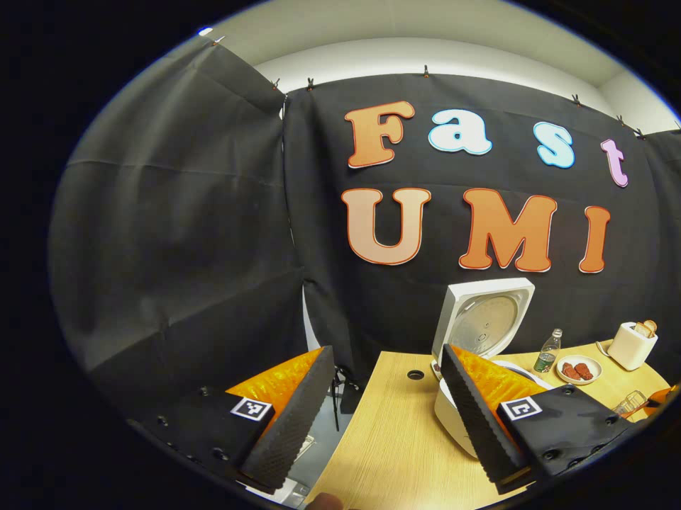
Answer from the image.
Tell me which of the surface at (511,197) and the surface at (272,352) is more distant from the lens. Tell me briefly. The surface at (272,352), I'd say.
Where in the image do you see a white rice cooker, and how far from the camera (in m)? (452,416), 0.312 m
